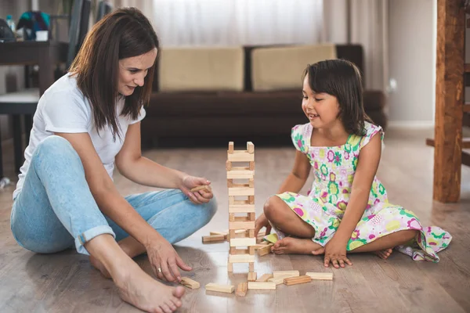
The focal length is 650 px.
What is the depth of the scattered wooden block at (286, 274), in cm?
163.9
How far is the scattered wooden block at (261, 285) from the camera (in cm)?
156.2
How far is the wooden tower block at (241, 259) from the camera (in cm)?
164.1
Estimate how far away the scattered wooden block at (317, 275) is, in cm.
161.8
